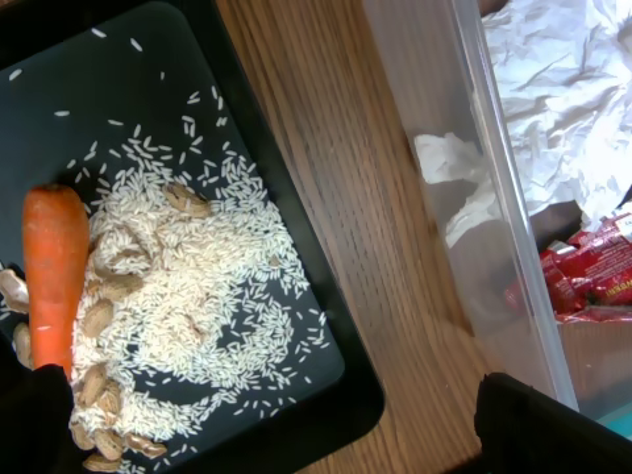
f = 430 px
The actual distance between point (20, 356) and the carrot at (54, 285) is close to 6.2 cm.
The estimated depth of point (407, 90) from the camera is 23.6 cm.
Along the camera's viewing axis, the carrot at (54, 285) is 19.6 cm out.
Point (407, 90) lies at a distance from point (489, 220) of about 8.4 cm.
Point (489, 220) appears at a camera distance of 20.4 cm.
Checking point (574, 353) against point (20, 356), the farther from the camera turns out to be point (574, 353).
